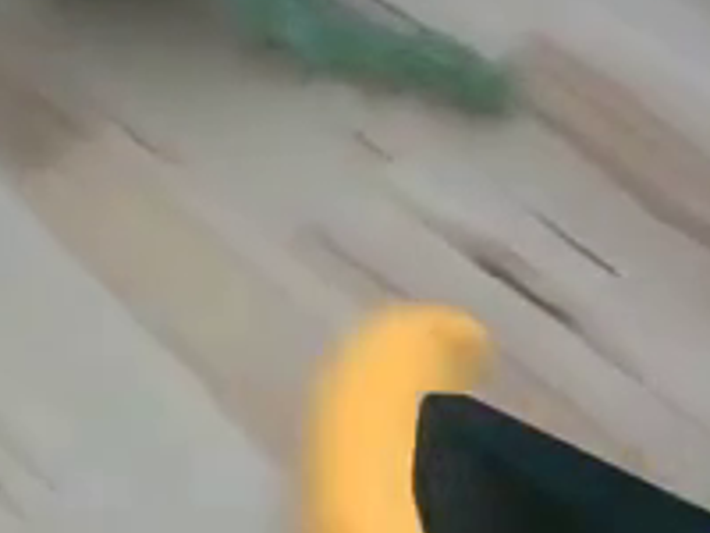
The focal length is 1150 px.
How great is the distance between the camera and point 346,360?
0.261 meters

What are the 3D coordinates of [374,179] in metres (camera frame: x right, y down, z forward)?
(0.003, -0.024, 0.326)

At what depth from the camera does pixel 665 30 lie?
368 millimetres

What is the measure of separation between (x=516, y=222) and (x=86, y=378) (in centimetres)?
12.1

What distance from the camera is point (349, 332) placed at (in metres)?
0.298

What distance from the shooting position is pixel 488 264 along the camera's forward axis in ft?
1.031

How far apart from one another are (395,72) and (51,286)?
4.68 inches

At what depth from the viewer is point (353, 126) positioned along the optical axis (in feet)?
1.103

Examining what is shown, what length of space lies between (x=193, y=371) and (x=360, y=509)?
6.6cm

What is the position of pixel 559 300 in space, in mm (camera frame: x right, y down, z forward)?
(48, 8, 310)

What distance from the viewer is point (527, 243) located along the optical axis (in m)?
0.319

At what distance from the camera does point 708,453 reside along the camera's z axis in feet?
0.957

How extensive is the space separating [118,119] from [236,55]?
42mm

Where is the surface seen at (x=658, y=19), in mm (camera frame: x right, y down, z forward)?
(86, -74, 371)

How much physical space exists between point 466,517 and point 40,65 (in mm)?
272

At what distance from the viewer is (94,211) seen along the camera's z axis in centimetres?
31.0

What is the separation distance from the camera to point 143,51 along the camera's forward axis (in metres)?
0.345
